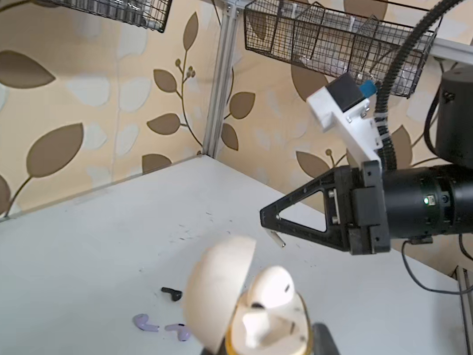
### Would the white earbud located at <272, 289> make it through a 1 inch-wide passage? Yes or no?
Yes

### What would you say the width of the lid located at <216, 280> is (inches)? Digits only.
0.6

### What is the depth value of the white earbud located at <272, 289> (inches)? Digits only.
3.3

